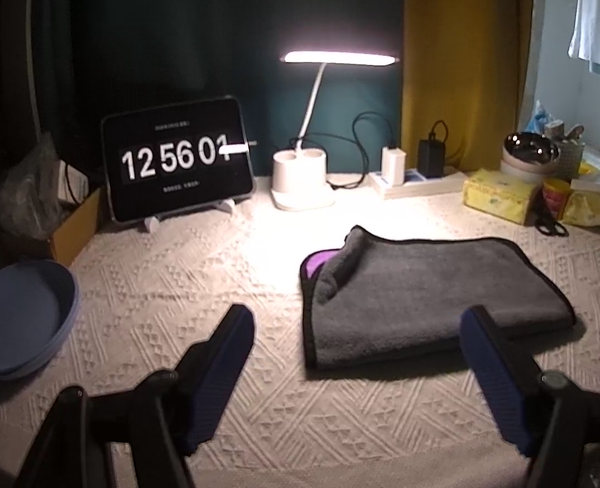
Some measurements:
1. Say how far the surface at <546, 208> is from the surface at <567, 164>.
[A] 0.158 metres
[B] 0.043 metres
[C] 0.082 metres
[A]
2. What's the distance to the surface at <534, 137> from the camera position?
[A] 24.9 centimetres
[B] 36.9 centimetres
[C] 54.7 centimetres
[C]
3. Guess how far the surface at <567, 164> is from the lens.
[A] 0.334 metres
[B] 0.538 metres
[B]
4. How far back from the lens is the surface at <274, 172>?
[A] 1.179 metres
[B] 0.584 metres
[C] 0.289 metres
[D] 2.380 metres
[B]
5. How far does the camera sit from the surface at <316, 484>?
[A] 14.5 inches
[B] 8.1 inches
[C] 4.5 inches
[B]
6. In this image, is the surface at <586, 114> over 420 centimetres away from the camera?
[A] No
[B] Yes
[A]
